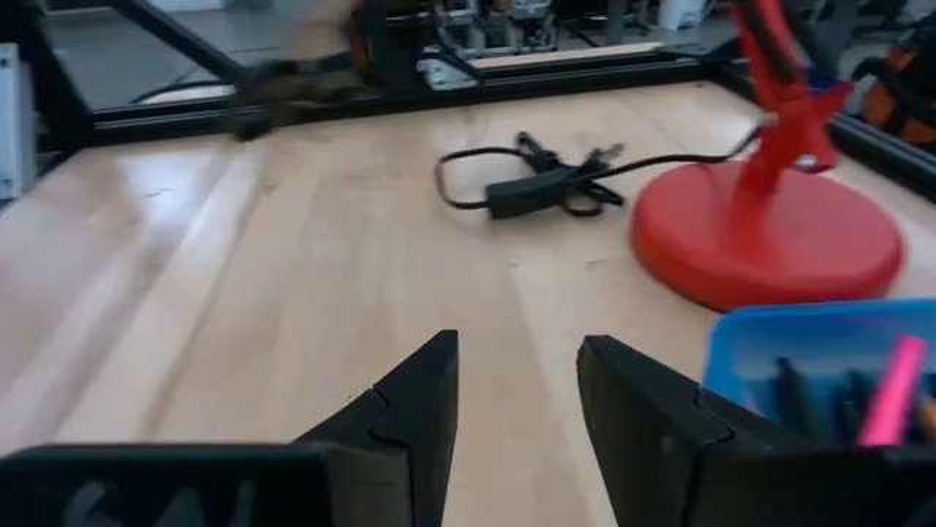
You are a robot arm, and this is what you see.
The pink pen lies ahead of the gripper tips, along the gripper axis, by 2 in.
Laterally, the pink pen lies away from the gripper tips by 6 in to the right.
